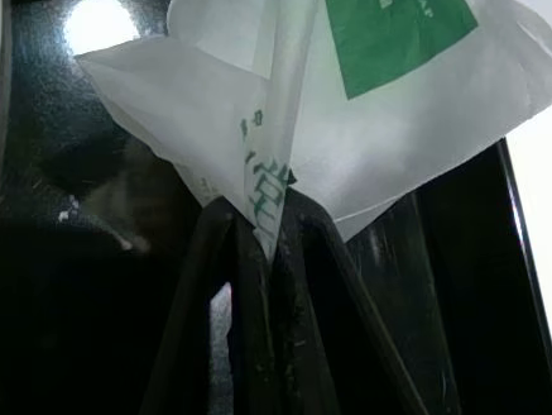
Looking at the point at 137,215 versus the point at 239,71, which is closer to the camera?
the point at 239,71

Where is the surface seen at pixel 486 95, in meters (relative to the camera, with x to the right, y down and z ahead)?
(0.035, -0.019, 0.146)

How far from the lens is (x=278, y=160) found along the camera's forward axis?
0.411 feet

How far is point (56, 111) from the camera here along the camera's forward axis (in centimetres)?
19.0

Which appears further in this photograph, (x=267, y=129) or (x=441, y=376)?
(x=441, y=376)

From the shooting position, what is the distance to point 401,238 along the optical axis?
0.200m

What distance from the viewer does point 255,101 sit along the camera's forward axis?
0.128 m

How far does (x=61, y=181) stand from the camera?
0.188m

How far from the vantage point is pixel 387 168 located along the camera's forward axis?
14.2 centimetres

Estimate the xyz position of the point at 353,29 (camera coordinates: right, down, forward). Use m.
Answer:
(0.011, -0.028, 0.132)

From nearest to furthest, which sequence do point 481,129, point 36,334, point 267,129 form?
point 267,129 < point 481,129 < point 36,334

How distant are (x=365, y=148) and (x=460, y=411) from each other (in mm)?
85

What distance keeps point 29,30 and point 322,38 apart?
0.296 ft

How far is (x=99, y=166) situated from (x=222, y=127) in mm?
71

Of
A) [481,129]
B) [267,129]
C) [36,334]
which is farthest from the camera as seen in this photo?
[36,334]

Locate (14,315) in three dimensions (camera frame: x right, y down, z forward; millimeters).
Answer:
(-60, 25, 181)

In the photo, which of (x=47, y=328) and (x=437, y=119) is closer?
(x=437, y=119)

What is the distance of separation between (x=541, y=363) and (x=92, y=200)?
10.3 centimetres

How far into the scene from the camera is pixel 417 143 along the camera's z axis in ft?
0.469

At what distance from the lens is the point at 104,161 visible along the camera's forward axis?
190mm

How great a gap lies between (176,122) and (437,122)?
45mm

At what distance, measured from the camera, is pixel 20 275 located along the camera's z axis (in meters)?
0.182
